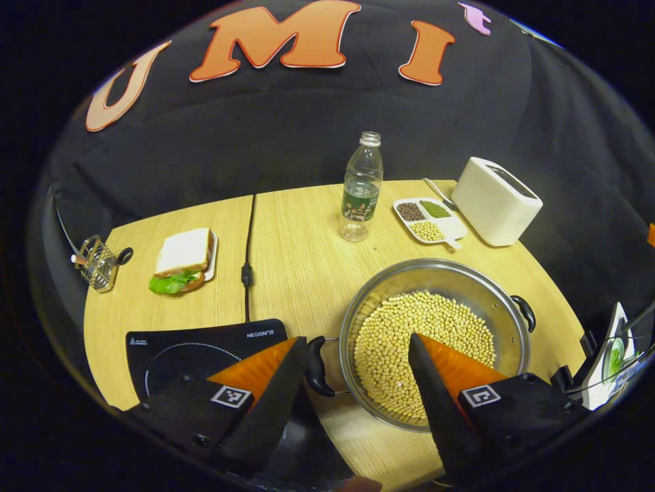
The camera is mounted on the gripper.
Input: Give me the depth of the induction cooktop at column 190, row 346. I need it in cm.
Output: 20.4
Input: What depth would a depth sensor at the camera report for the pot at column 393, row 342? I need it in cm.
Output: 25.7
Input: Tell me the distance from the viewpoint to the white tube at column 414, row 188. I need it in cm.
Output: White tube not visible
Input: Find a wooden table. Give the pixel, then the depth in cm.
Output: column 300, row 233, 41.7 centimeters
